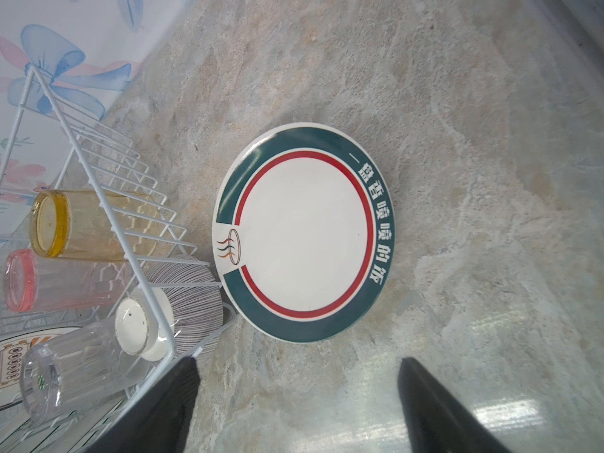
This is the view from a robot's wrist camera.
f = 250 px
For pixel (x=319, y=148) and pixel (x=88, y=119), whose distance to the camera is larger? Answer in a sentence. Pixel (x=88, y=119) sits farther back.
Of the two, pixel (x=142, y=353) and pixel (x=178, y=162), which one is farther back? Tell me briefly. Probably pixel (x=178, y=162).
Find the depth of pixel (x=33, y=421). Answer in inches. Answer in a sentence. It's 10.1 inches away.
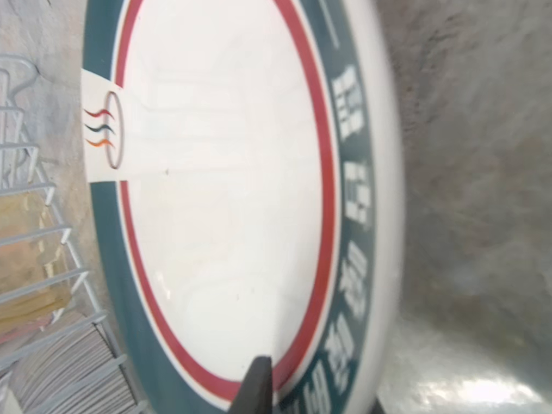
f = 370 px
For pixel (x=200, y=122) and pixel (x=103, y=195), whose distance to the camera is larger? Answer in a sentence. Pixel (x=103, y=195) sits farther back.
Of the two, pixel (x=546, y=359) and pixel (x=121, y=284), which one is farther back? Tell me briefly. Probably pixel (x=121, y=284).
Find the depth of pixel (x=459, y=393). Answer in inches. Answer in a sentence. It's 3.8 inches away.
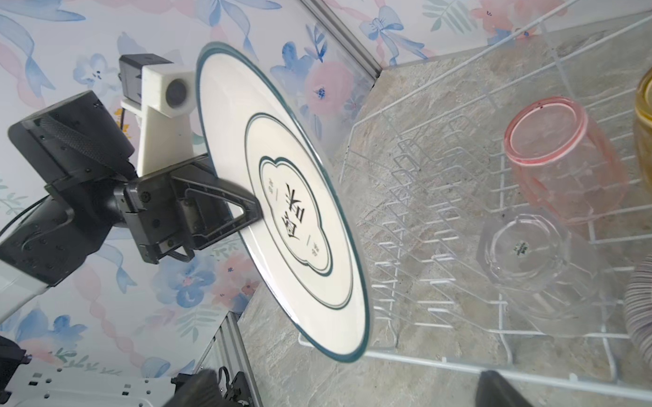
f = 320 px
For pixel (x=191, y=208) and pixel (x=210, y=328), whose distance to the camera is larger? Answer in a sentence. Pixel (x=210, y=328) sits farther back.
Of the two, pixel (x=72, y=64) and pixel (x=649, y=241), which one is farther back? Tell me briefly. Probably pixel (x=72, y=64).
Find the depth of pixel (x=298, y=145). Answer in inches. Answer in a sentence. It's 6.2 inches away.
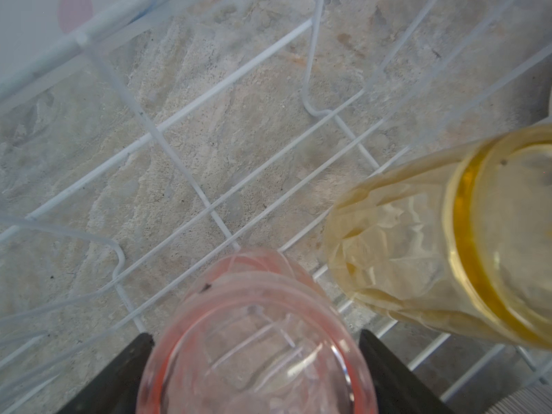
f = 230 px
For pixel (x=461, y=97) and pixel (x=90, y=356), whose distance to the camera is larger? Answer in a sentence. Pixel (x=461, y=97) sits farther back.
Of the two, pixel (x=175, y=282) and pixel (x=144, y=24), which one is farther back? Tell me briefly. Probably pixel (x=144, y=24).
Find the depth of pixel (x=338, y=343). Answer in inches. Answer in a sentence. It's 2.6 inches away.
